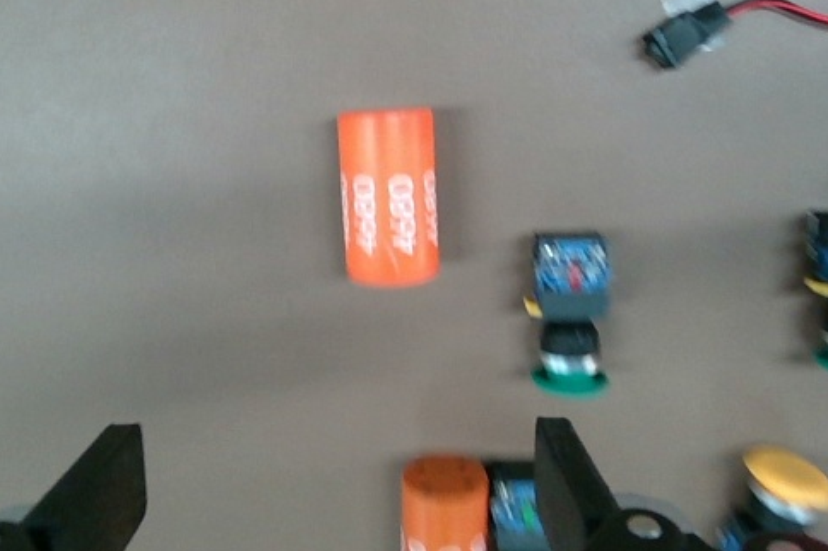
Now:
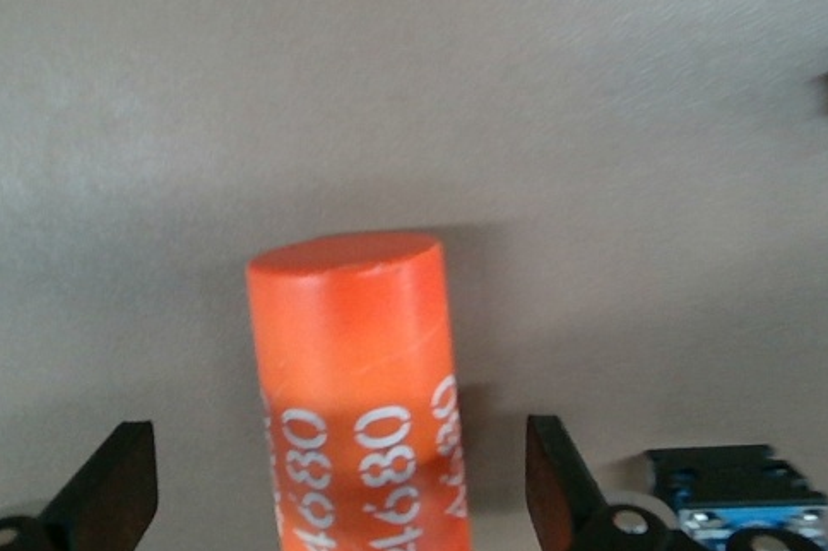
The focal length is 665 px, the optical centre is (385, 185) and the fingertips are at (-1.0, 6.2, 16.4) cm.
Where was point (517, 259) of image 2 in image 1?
[472, 128]
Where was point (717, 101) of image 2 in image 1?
[579, 50]
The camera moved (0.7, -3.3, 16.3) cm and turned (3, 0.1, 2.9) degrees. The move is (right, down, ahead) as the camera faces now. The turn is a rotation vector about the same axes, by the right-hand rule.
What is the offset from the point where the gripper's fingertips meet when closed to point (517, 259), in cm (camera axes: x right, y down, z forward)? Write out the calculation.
In image 1: (472, 128)
Lens distortion: small
Without the rotation = (472, 128) rotated by (-3, -0.1, -2.9) degrees = (468, 159)
Parallax in y = 159 - 259 = -100 px
Pixels from centre = 159 - 185 = -26 px
Depth = (focal length * move down - pixels from centre * move ahead) / parallax = (665 * (-3.3) - (-26) * 16.3) / (-100) = (-2194.5 - (-423.8)) / (-100) = -1770.7 / (-100) = 17.7 cm
Right of the camera = (x - centre x) * depth / focal length = (517 - 385) * 17.7 / 665 = 3.5 cm
Down from the camera = (y - centre y) * depth / focal length = (259 - 185) * 17.7 / 665 = 2.0 cm
From the fingertips = (right, down, depth) - fingertips = (3.5, 2.0, 17.7) - (-1.0, 6.2, 16.4) = (4.5, -4.2, 1.3) cm
Between the fingers? no
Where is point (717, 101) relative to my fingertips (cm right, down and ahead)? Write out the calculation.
In image 1: (579, 50)
Lens distortion: small
Without the rotation = (579, 50) rotated by (-3, -0.1, -2.9) degrees = (570, 76)
Parallax in x = 570 - 717 = -147 px
Pixels from centre = 570 - 385 = 185 px
Depth = (focal length * move right - pixels from centre * move ahead) / parallax = (665 * 0.7 - 185 * 16.3) / (-147) = (465.5 - 3015.5) / (-147) = -2550 / (-147) = 17.3 cm
Right of the camera = (x - centre x) * depth / focal length = (717 - 385) * 17.3 / 665 = 8.6 cm
Down from the camera = (y - centre y) * depth / focal length = (101 - 185) * 17.3 / 665 = -2.2 cm
From the fingertips = (right, down, depth) - fingertips = (8.6, -2.2, 17.3) - (-1.0, 6.2, 16.4) = (9.6, -8.4, 0.9) cm
Between the fingers? no
